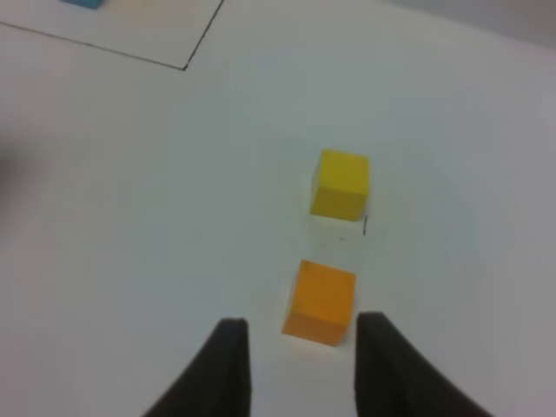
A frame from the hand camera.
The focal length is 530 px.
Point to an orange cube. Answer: column 321, row 300
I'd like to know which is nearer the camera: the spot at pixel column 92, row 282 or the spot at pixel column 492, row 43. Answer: The spot at pixel column 92, row 282
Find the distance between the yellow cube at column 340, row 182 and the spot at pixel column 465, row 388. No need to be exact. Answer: Approx. 174 mm
